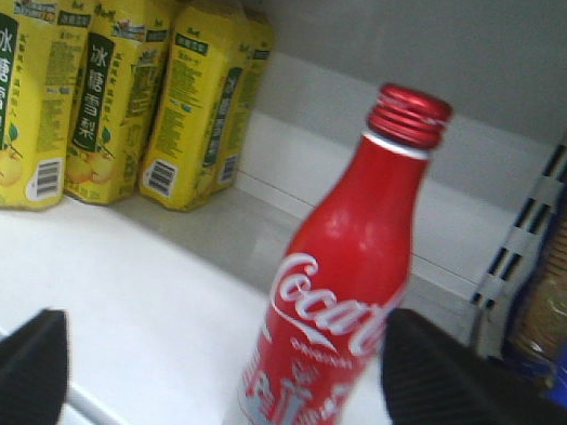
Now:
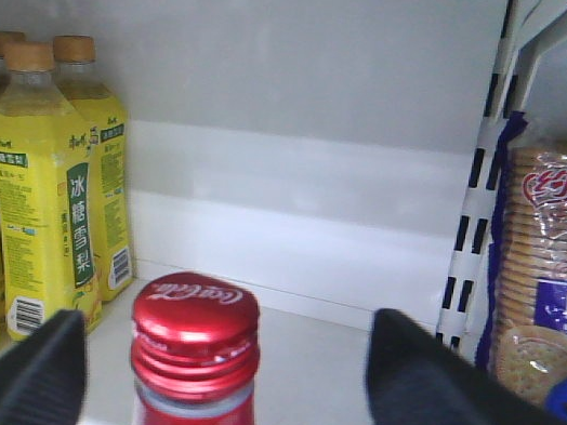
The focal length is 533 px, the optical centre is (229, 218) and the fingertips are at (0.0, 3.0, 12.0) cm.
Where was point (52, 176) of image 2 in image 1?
[220, 68]
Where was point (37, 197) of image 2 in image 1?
[203, 81]
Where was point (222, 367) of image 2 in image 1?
[427, 127]
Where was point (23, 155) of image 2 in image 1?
[206, 45]
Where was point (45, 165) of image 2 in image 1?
[219, 58]
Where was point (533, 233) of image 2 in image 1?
out of view
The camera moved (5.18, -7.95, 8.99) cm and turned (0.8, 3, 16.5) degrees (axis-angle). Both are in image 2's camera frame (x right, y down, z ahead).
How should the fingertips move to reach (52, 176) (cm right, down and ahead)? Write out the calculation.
Match in image 1: (220, 68)
Lens distortion: small
Corrected for the turn = (220, 68) rotated by (-0.8, -3, -16.5) degrees = (151, 88)
Disparity in x = 151 - 52 = 99 px
Pixels from centre = 151 - 229 = -78 px
Depth = (focal length × move right - pixels from centre × move ahead) / disparity = (533 × 5.18 - (-78) × 8.99) / 99 = (2760.94 - (-701.22)) / 99 = 3462.16 / 99 = 35.0 cm
Right of the camera = (x - centre x) × depth / focal length = (52 - 229) × 35.0 / 533 = -11.6 cm
Down from the camera = (y - centre y) × depth / focal length = (176 - 218) × 35.0 / 533 = -2.8 cm
From the fingertips = (right, down, depth) - fingertips = (-11.6, -2.8, 35.0) - (0.0, 3.0, 12.0) = (-11.6, -5.8, 23.0) cm
Between the fingers? no
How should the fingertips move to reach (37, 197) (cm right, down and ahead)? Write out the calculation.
Match in image 1: (203, 81)
Lens distortion: small
Corrected for the turn = (203, 81) rotated by (-0.8, -3, -16.5) degrees = (138, 105)
Disparity in x = 138 - 37 = 101 px
Pixels from centre = 138 - 229 = -91 px
Depth = (focal length × move right - pixels from centre × move ahead) / disparity = (533 × 5.18 - (-91) × 8.99) / 101 = (2760.94 - (-818.09)) / 101 = 3579.03 / 101 = 35.4 cm
Right of the camera = (x - centre x) × depth / focal length = (37 - 229) × 35.4 / 533 = -12.8 cm
Down from the camera = (y - centre y) × depth / focal length = (197 - 218) × 35.4 / 533 = -1.4 cm
From the fingertips = (right, down, depth) - fingertips = (-12.8, -1.4, 35.4) - (0.0, 3.0, 12.0) = (-12.8, -4.4, 23.4) cm
Between the fingers? no
